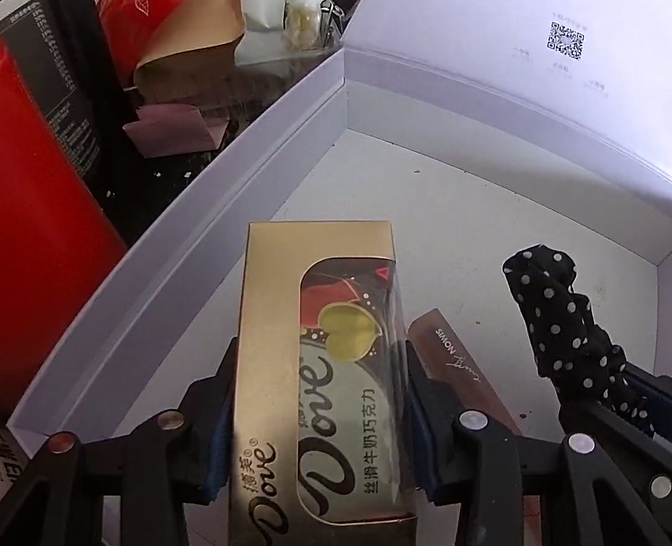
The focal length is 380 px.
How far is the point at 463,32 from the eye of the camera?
6.01 inches

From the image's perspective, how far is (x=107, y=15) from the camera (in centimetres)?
15.3

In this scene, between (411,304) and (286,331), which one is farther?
(411,304)

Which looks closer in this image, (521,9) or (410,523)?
(410,523)

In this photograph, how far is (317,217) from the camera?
18.3cm

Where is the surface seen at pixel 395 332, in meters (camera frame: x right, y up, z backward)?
(0.016, -0.016, -0.100)

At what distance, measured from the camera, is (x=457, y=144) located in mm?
187

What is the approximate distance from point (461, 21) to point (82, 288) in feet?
0.67

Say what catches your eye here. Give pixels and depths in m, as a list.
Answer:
- open white gift box [209, 203]: 0.135 m
- scrunchie [559, 319]: 0.104 m
- gold Dove chocolate box [319, 387]: 0.089 m
- slim pinkish-brown box marked SIMON [455, 363]: 0.135 m

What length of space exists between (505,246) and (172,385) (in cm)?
16.6

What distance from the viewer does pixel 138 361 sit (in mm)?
130

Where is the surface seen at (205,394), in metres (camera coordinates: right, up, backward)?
(-0.033, -0.031, -0.089)

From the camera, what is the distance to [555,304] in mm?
105

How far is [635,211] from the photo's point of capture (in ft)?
0.50

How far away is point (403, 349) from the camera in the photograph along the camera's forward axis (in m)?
0.10

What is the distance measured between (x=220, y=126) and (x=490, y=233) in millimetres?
169

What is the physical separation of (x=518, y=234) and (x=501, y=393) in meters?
0.08
